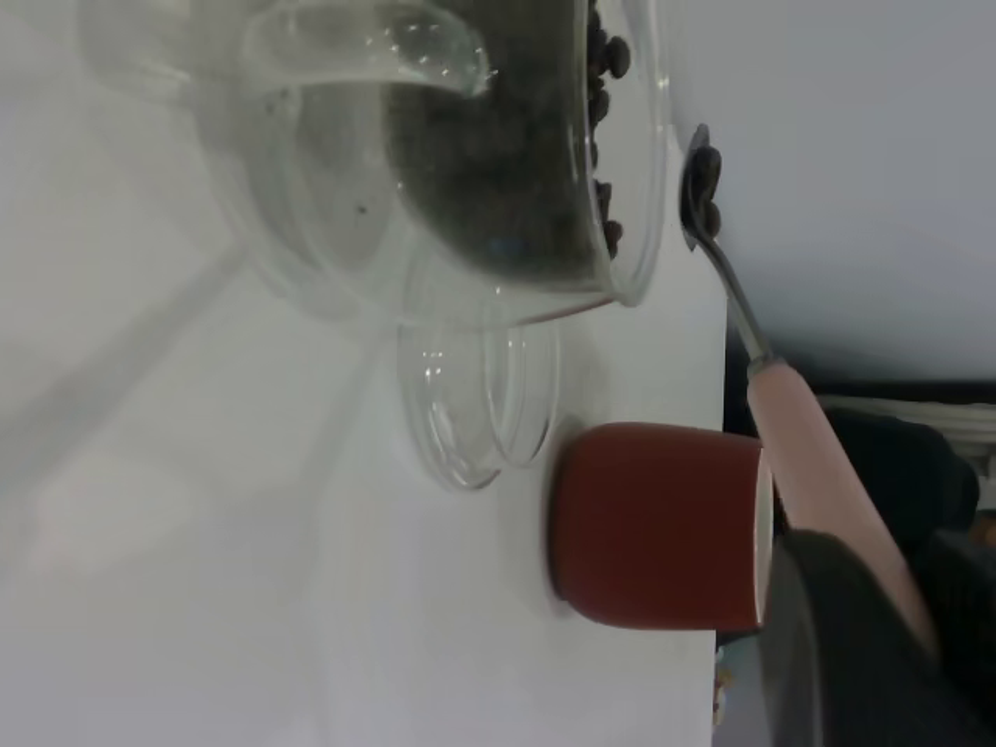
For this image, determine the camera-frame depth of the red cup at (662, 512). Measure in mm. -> Around 392 mm
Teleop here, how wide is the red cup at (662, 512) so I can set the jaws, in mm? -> Around 93 mm
